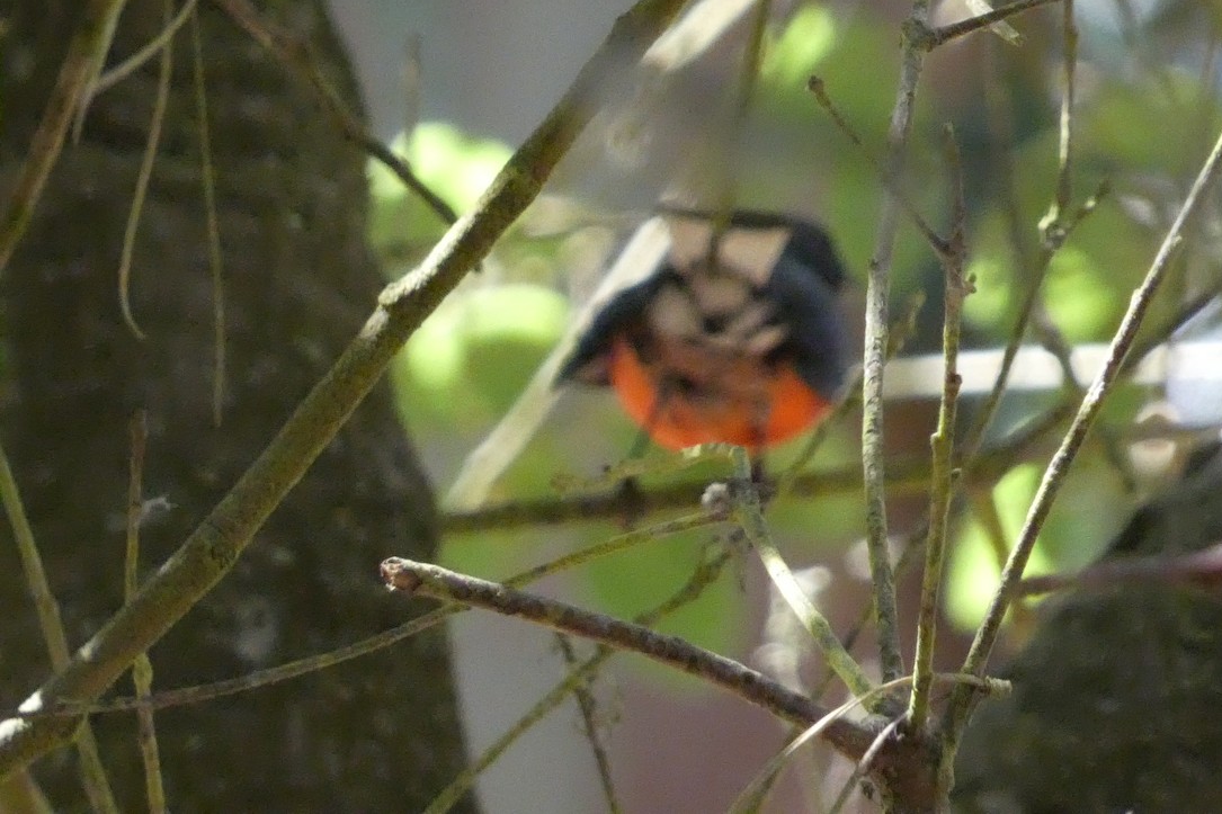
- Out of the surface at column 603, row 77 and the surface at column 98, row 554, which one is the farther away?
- the surface at column 98, row 554
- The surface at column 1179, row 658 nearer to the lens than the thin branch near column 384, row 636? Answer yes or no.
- no
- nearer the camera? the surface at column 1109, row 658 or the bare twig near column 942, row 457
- the bare twig near column 942, row 457
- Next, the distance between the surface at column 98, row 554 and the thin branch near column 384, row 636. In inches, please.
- ~12.3 inches
